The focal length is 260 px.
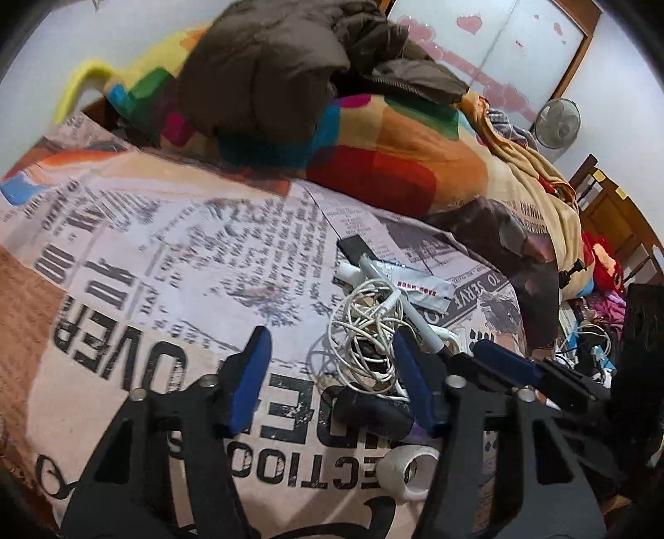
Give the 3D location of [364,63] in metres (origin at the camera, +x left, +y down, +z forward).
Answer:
(-0.048, -0.311, 0.293)

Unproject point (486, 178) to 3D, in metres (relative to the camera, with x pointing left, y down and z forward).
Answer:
(-0.234, -0.137, 0.321)

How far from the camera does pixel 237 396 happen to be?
0.234 feet

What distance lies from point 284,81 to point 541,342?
0.49 m

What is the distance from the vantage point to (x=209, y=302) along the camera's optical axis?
155 mm

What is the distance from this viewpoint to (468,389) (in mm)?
70

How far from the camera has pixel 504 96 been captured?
1314 millimetres

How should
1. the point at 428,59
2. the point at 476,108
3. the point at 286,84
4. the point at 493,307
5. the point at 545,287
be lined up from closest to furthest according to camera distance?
the point at 286,84, the point at 493,307, the point at 545,287, the point at 428,59, the point at 476,108

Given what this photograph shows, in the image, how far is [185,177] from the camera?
0.704 feet

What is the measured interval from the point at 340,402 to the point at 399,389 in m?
0.04

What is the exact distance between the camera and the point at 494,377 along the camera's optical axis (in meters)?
0.11

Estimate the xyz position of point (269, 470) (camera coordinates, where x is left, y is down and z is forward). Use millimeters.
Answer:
(35, 114, 106)

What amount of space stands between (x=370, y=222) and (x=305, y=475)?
22.2 cm

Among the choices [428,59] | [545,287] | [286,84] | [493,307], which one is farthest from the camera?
[428,59]

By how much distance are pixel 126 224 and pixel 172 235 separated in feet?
0.17

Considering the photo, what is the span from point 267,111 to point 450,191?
0.25m

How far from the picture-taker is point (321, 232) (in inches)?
8.66

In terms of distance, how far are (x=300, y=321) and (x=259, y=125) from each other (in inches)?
7.65

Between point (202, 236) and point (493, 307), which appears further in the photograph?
point (493, 307)

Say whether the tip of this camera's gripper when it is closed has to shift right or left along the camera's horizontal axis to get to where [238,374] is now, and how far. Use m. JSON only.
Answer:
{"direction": "left", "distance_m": 0.033}

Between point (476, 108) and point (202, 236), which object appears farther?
point (476, 108)

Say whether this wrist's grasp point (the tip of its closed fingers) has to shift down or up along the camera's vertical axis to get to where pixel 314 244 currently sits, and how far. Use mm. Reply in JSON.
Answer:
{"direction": "up", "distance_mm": 53}

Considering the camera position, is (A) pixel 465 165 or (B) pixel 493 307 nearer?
(B) pixel 493 307

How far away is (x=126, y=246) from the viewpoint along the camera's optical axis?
15.5cm

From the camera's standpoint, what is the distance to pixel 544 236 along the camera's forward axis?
32.0cm

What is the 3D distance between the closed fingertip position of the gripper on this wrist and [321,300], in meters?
0.05

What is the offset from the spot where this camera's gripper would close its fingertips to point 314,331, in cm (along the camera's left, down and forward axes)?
(1.2, 0.8, 3.6)
